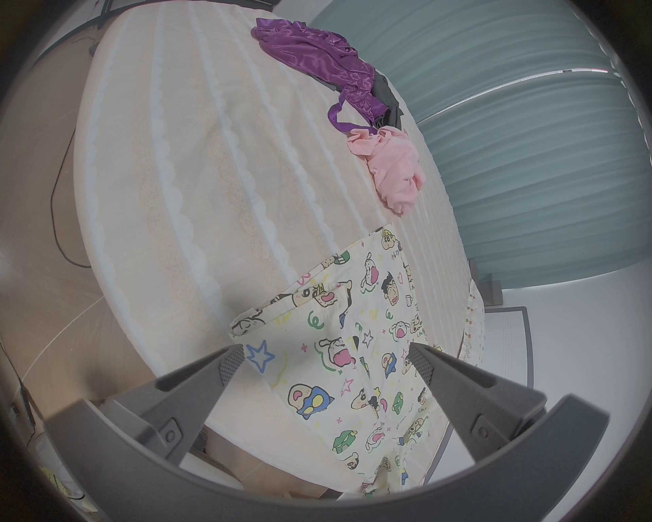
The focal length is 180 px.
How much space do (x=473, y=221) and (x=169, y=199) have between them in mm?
1779

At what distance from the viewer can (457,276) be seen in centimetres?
76.2

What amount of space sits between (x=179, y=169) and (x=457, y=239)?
4.054 ft

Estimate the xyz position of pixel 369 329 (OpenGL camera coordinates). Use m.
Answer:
(0.069, -0.105, -0.255)

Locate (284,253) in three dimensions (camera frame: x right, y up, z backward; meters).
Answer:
(-0.043, 0.008, -0.183)

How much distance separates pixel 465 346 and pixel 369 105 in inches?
40.78

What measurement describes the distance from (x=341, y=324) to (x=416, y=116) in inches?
63.69

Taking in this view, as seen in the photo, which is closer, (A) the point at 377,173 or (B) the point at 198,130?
(B) the point at 198,130

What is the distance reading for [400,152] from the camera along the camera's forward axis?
30.1cm

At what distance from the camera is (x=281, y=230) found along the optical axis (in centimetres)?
18.6

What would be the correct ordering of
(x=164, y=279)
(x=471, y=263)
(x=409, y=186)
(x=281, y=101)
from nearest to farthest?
(x=164, y=279) → (x=281, y=101) → (x=409, y=186) → (x=471, y=263)

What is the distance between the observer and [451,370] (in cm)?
5.4

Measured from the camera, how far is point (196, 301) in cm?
12.2

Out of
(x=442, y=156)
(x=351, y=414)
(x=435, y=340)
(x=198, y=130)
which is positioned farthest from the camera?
(x=442, y=156)

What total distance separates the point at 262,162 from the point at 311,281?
14.8cm

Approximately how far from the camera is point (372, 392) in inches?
8.43

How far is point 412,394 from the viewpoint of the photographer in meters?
0.316

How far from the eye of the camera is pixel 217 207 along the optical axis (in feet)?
0.472

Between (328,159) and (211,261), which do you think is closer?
(211,261)

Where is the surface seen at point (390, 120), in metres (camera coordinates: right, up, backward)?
(0.180, 0.386, -0.386)

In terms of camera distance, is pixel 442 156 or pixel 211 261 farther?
pixel 442 156

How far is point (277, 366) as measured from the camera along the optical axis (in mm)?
136

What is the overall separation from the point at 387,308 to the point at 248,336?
0.239m
